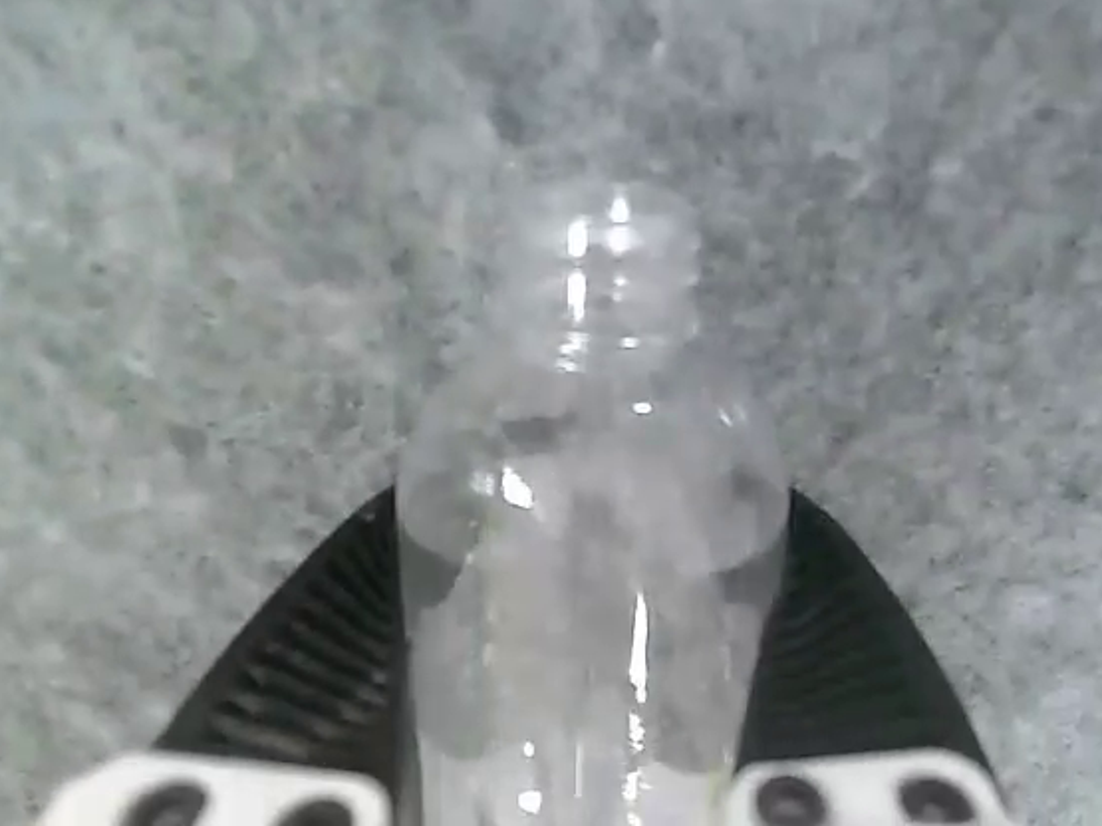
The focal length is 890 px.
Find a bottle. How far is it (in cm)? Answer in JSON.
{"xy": [594, 493], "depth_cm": 11.0}
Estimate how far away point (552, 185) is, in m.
0.105
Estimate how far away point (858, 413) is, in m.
0.119
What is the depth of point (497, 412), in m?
0.108
